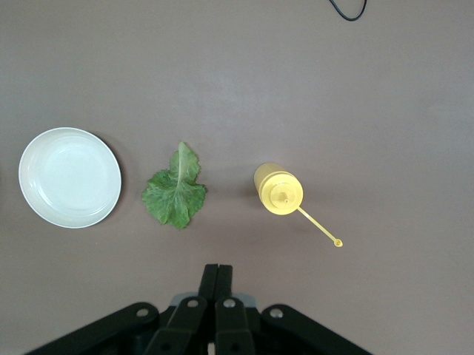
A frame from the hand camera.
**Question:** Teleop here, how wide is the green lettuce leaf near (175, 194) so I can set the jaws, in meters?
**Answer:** 0.14 meters

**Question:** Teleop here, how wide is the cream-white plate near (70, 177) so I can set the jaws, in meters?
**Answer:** 0.20 meters

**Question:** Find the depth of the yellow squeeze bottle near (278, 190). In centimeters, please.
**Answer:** 41 centimeters

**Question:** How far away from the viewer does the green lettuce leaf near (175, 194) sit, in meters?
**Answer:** 0.56 meters

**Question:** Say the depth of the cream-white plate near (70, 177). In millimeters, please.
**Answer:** 569 millimeters

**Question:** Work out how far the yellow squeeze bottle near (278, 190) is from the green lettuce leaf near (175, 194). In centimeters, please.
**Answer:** 24 centimeters

